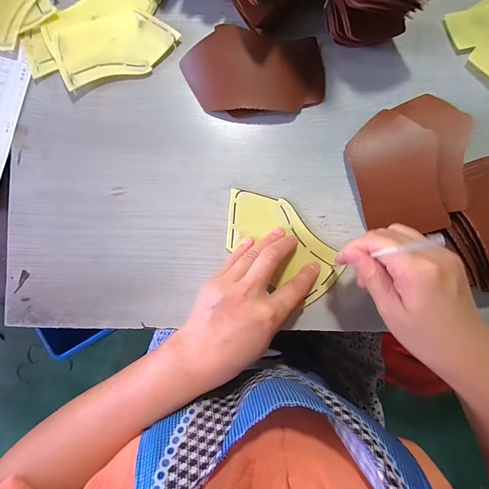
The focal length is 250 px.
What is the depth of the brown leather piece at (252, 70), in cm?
27.9
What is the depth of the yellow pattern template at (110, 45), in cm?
28.9
